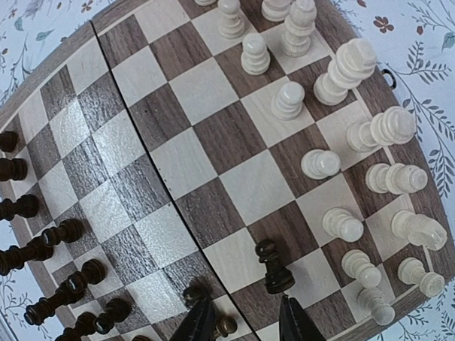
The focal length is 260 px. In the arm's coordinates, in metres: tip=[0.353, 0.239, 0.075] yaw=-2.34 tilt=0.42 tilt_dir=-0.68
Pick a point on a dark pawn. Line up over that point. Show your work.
Dark pawn: pixel (71, 339)
Going straight down, the gripper lands at: (248, 271)
Gap right in the picture ≈ -0.110 m
Gap up in the picture ≈ -0.046 m
Picture right, in the arm's axes = (cos(yaw), sin(yaw)) = (cos(-2.34), sin(-2.34)) = (-0.696, -0.718)
Picture up, in the arm's axes = (-sin(yaw), cos(yaw)) = (0.718, -0.696)
Move = gap right × picture right + gap up × picture up = -0.110 × (-0.696, -0.718) + (-0.046) × (0.718, -0.696) = (0.044, 0.111) m
Target = tip + move = (0.353, 0.239) + (0.044, 0.111) = (0.397, 0.350) m
Length of the move = √(0.044² + 0.111²) = 0.119 m
Already lined up (within 0.02 m)? 0.119 ≥ 0.02, so no
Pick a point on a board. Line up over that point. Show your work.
Board: pixel (153, 142)
Going straight down, the gripper lands at: (248, 271)
Gap right in the picture ≈ -0.050 m
Gap up in the picture ≈ 0.074 m
Picture right, in the arm's axes = (cos(yaw), sin(yaw)) = (cos(-2.34), sin(-2.34)) = (-0.696, -0.718)
Picture up, in the arm's axes = (-sin(yaw), cos(yaw)) = (0.718, -0.696)
Move = gap right × picture right + gap up × picture up = -0.050 × (-0.696, -0.718) + 0.074 × (0.718, -0.696) = (0.088, -0.016) m
Target = tip + move = (0.353, 0.239) + (0.088, -0.016) = (0.441, 0.223) m
Length of the move = √(0.088² + (-0.016)²) = 0.089 m
Already lined up (within 0.02 m)? 0.089 ≥ 0.02, so no
